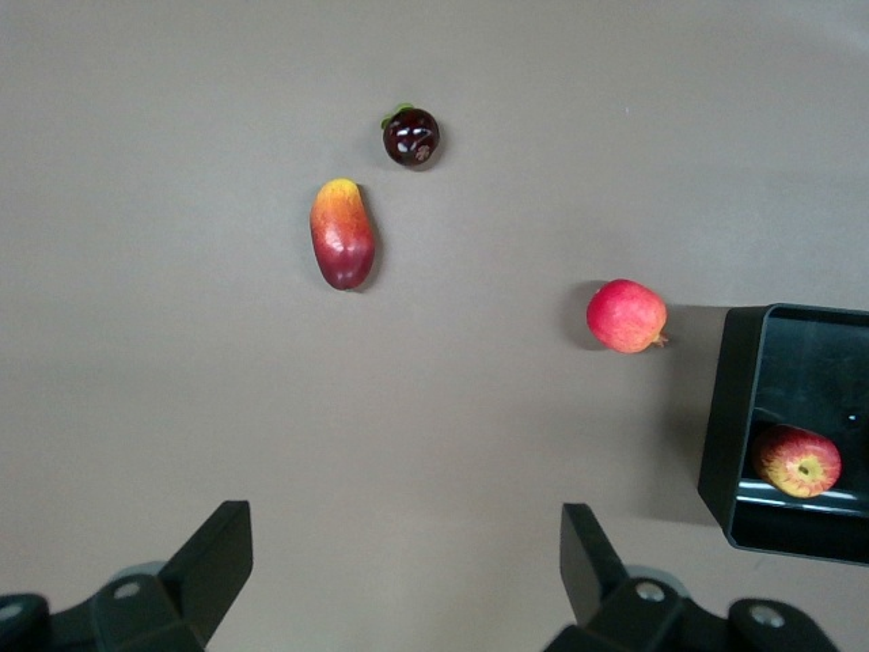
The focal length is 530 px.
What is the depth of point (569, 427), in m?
0.617
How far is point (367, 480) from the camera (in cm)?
65.0
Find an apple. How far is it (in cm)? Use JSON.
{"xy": [797, 462], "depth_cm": 52.8}
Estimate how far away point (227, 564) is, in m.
0.135
